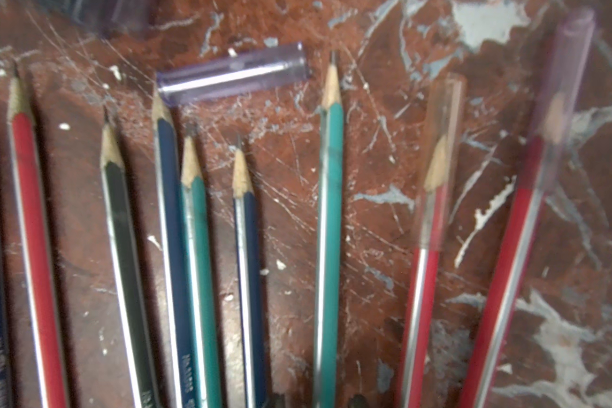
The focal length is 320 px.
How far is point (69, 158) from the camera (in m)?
0.111
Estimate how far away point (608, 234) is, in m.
0.093
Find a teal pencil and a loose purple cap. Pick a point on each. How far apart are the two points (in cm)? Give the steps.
Teal pencil: pixel (327, 244), depth ≈ 9.9 cm
Loose purple cap: pixel (231, 73), depth ≈ 9.5 cm
Difference across the image ≈ 5.6 cm
Depth difference = 9.9 − 9.5 = 0.4 cm
Distance = √(difference across the image² + depth difference²) = √(5.6² + 0.4²) = 5.6 cm
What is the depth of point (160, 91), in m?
0.099
